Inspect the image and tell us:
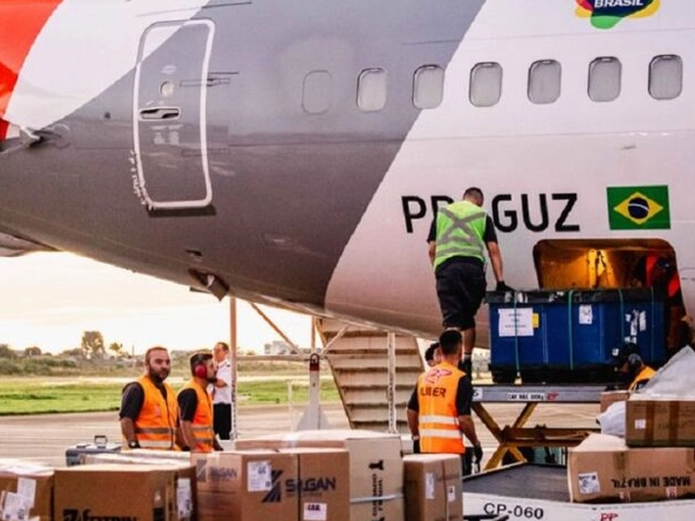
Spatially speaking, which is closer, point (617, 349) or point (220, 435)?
point (617, 349)

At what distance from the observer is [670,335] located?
465 inches

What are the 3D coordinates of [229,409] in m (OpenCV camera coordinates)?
(-1.43, 1.80, 18.49)

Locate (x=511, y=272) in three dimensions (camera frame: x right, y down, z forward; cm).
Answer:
(129, 9, 1207)

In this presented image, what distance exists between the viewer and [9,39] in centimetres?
1373

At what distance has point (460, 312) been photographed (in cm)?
1160

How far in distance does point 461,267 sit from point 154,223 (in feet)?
9.71

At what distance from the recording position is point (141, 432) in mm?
11954

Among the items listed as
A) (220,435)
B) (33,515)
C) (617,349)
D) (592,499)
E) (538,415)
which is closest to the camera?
(33,515)

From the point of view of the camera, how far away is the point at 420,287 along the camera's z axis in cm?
1257

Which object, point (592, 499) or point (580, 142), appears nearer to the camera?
point (592, 499)

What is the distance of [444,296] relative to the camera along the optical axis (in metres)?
11.6

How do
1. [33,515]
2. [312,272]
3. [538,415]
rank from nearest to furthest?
[33,515]
[312,272]
[538,415]

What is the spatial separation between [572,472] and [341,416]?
31.0 meters

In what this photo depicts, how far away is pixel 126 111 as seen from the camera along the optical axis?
42.5 ft

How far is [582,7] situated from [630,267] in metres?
2.28

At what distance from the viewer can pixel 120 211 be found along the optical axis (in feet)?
43.2

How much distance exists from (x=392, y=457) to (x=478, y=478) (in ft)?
8.43

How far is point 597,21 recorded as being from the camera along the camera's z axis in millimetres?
11746

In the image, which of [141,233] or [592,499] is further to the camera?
[141,233]

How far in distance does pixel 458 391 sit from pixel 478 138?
2.92 meters

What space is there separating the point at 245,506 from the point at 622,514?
2704 millimetres

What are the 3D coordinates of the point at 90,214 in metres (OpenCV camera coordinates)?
(-2.24, -0.40, 13.31)
